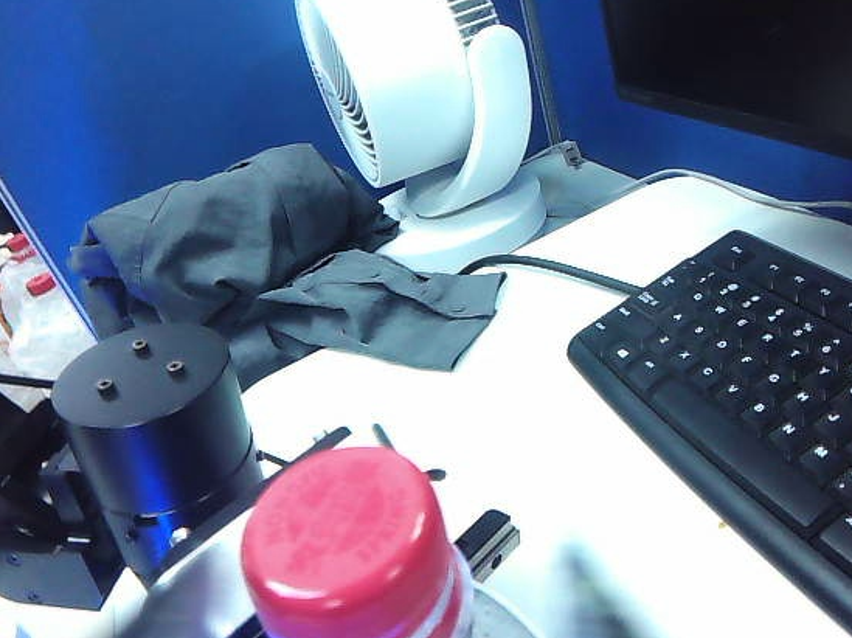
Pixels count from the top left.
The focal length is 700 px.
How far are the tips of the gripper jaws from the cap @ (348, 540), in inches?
0.6 in
